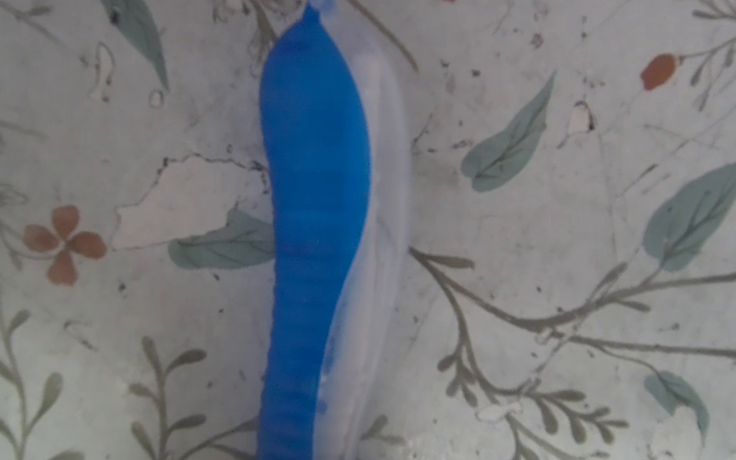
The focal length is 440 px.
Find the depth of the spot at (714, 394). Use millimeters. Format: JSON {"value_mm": 111}
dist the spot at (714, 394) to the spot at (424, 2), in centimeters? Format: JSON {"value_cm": 10.6}
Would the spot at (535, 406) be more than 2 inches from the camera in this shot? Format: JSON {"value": true}
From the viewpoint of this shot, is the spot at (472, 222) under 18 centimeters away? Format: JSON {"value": true}
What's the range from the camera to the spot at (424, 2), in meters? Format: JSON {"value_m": 0.093}
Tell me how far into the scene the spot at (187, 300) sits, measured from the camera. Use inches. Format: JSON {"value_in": 3.5}
